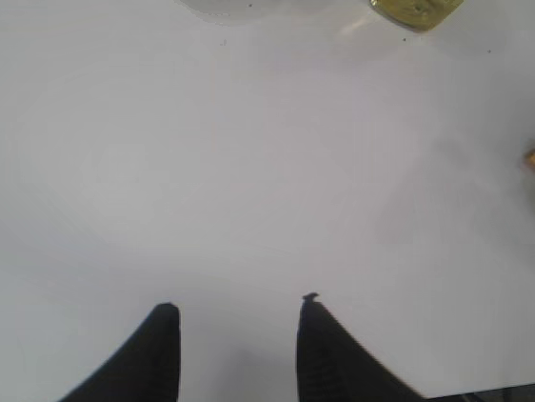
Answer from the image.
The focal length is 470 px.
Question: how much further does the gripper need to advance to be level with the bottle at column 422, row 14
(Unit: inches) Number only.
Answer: 10.3

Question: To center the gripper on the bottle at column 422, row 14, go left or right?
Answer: right

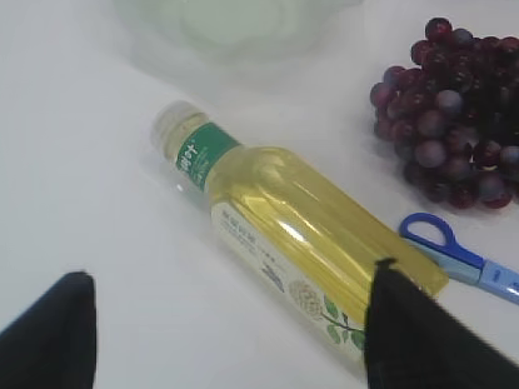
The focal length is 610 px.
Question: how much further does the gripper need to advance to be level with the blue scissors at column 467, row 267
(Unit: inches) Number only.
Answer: 9.3

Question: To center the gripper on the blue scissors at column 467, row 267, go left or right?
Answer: right

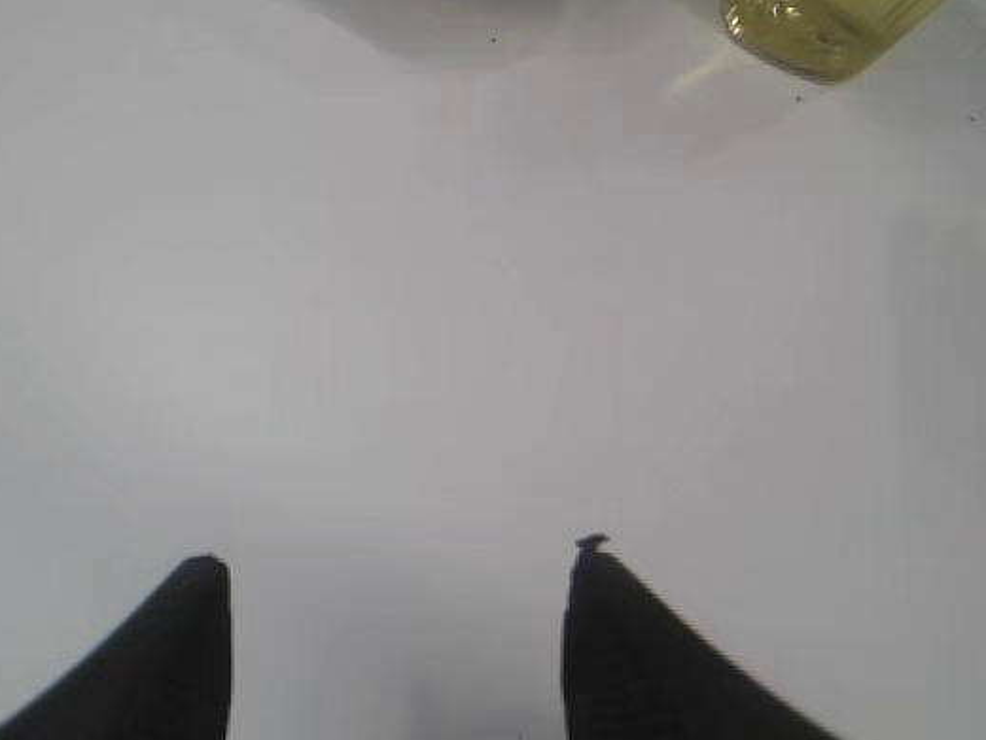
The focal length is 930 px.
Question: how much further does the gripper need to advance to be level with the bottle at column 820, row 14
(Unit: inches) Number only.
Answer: 9.9

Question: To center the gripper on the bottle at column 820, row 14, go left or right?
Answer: right

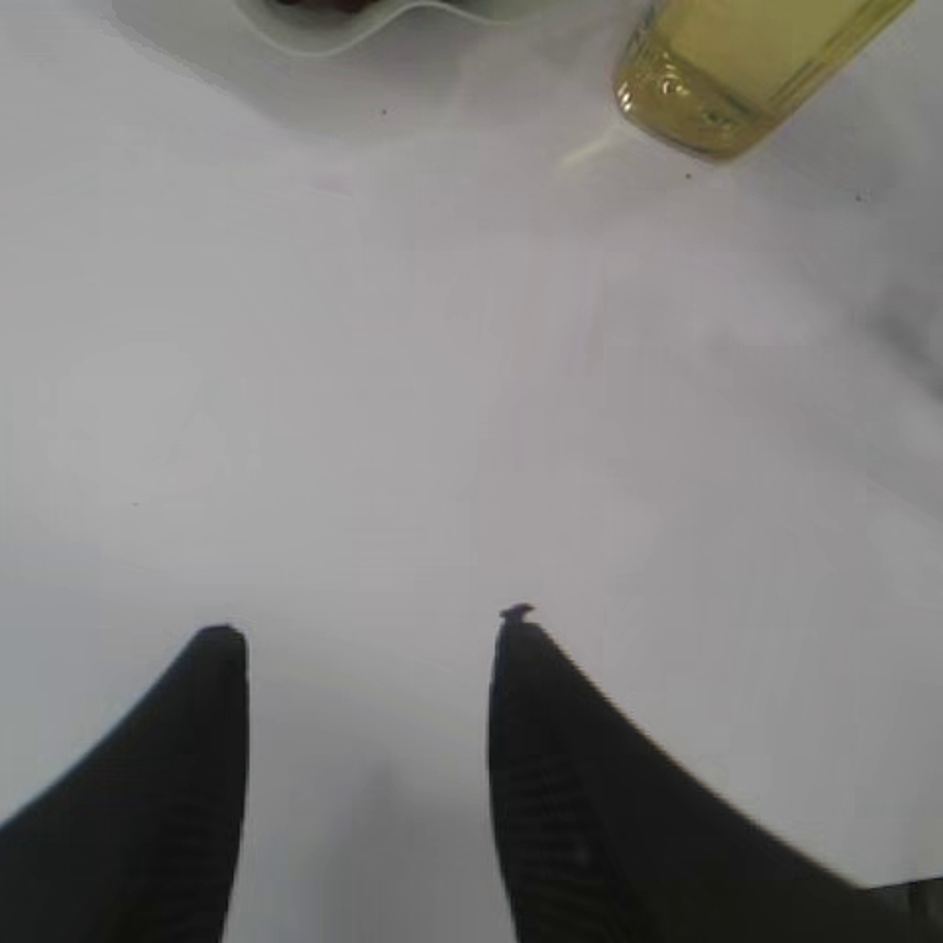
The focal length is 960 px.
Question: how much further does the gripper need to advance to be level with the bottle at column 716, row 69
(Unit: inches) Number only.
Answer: 10.0

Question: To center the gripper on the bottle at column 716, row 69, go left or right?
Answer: right

